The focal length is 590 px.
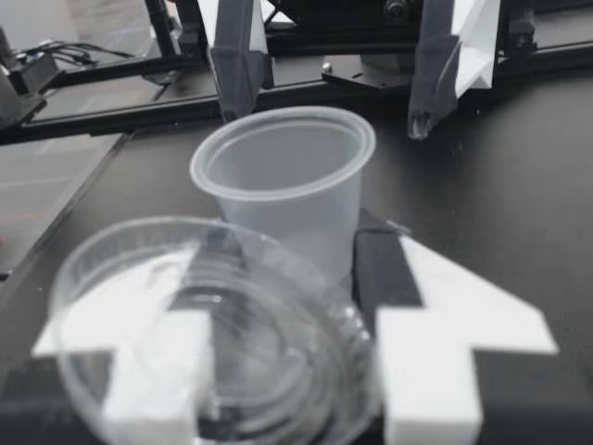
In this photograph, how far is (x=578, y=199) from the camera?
0.373 metres

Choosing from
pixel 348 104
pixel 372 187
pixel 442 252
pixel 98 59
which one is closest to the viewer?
pixel 442 252

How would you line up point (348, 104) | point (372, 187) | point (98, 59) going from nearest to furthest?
point (372, 187)
point (348, 104)
point (98, 59)

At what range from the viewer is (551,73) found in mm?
533

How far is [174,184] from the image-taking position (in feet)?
1.670

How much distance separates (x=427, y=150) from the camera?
1.536ft

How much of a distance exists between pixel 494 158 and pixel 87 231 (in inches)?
12.57

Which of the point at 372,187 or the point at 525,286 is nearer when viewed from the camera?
the point at 525,286

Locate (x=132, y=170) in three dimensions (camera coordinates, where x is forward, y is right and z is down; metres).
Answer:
(0.554, -0.152, -0.057)

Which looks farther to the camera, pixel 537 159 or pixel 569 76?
pixel 569 76

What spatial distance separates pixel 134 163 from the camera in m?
0.565

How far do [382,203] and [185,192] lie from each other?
6.77 inches

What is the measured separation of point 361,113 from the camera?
552 mm

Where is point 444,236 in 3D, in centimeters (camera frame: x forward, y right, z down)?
(37.1, 9.5, 0.4)

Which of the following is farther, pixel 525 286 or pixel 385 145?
pixel 385 145

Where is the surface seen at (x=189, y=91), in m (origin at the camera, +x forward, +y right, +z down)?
(0.706, -0.125, -0.167)

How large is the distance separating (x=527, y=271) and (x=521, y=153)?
5.39 inches

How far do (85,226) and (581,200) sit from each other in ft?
1.201

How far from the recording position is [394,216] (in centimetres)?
39.9

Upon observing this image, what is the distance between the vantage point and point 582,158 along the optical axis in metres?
0.413

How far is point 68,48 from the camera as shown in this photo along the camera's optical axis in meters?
0.829

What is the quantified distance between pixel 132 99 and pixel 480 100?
16.46 inches

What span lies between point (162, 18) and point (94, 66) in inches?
5.71
